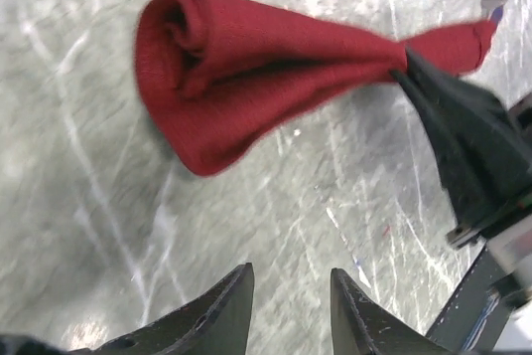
teleop check: sideways distance from claw to the red cloth located at (229, 66)? (in cm)
Answer:
left 4.0
